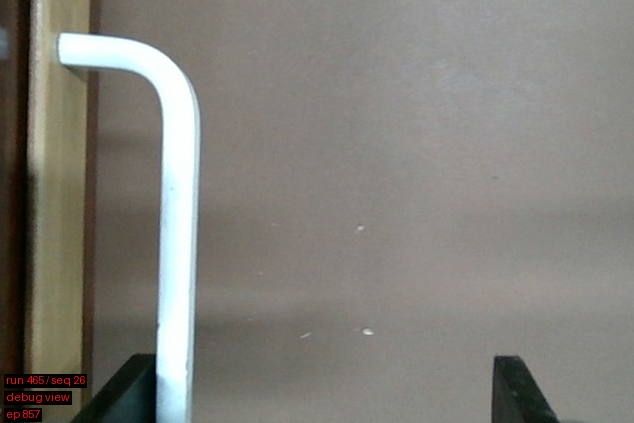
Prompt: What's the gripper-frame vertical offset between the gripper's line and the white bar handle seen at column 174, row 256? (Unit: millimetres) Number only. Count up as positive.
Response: 46

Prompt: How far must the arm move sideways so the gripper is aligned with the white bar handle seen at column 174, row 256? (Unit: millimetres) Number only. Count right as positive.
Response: -34

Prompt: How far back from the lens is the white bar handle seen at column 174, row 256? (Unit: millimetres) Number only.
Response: 129

